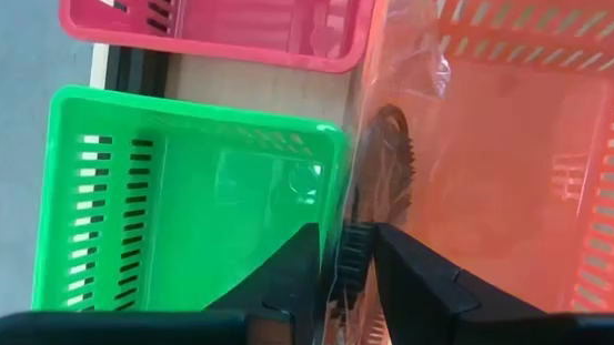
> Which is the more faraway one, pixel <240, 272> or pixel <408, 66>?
pixel <240, 272>
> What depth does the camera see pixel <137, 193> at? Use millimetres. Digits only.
179
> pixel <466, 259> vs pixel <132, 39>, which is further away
pixel <466, 259>
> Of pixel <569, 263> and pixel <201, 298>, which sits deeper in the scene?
pixel <201, 298>
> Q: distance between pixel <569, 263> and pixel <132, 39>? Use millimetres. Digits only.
198
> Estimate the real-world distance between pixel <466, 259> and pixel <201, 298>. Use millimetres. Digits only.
133
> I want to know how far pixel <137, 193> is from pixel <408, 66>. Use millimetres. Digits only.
139
